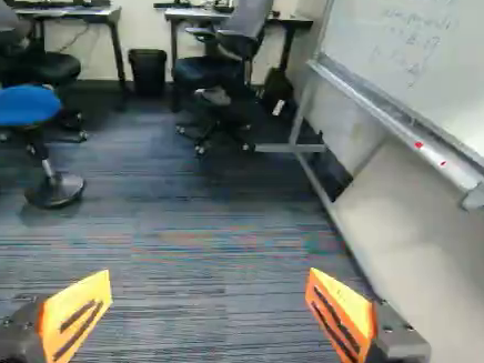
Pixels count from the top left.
**Question:** The black bin near (145, 61) width? Measure in cm. Roughly is fine. Leave out the unit.
**Answer:** 30

**Question:** Which is closest to the camera between the blue stool near (22, 108) and the whiteboard near (440, 21)?
**Answer:** whiteboard

**Question:** Give the depth of the black bin near (145, 61) relative to the camera. Measure in cm. Roughly is fine. Leave out the unit.
**Answer:** 252

